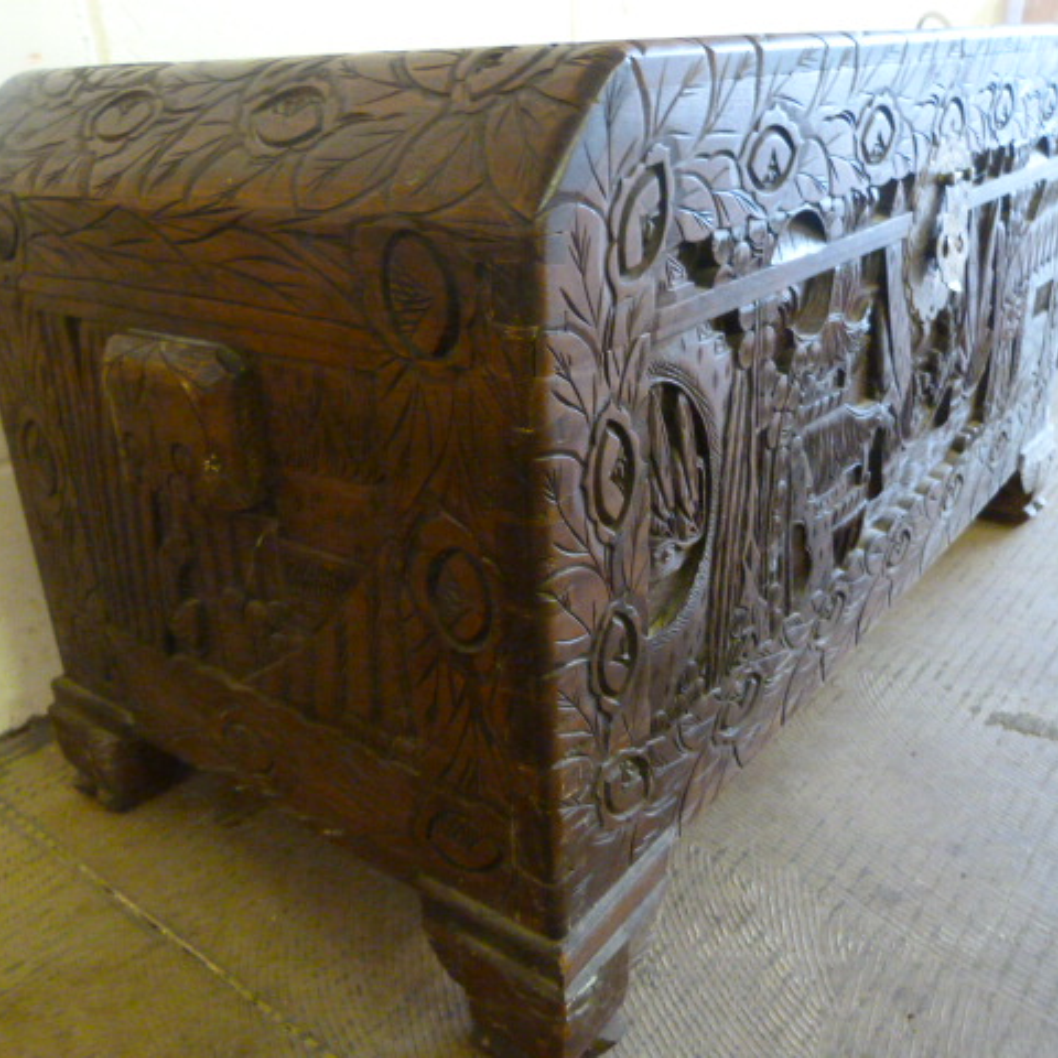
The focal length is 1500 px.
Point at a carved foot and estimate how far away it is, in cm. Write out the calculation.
Pixel: (109, 750)
Edge pixels: (51, 686), (153, 794)
Apparent size = √((153 - 51)² + (794 - 686)²) = 149 px
True size ≈ 10.1 cm
Depth = focal length · true size / apparent size = 1500 · 10.1 / 149 = 101.7 cm
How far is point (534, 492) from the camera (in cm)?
69.1
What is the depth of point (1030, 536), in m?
1.46
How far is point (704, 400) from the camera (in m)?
0.79
